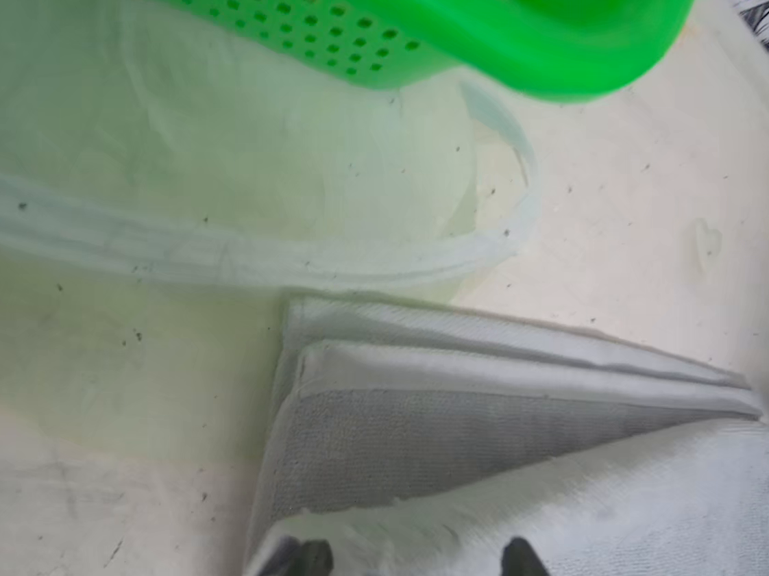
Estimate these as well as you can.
Are the fingertips left or right of the cloth at x=617, y=466 from this viewpoint?
Answer: left
fingertips past the cloth at x=617, y=466 after moving the gripper 20 cm forward?
Answer: yes
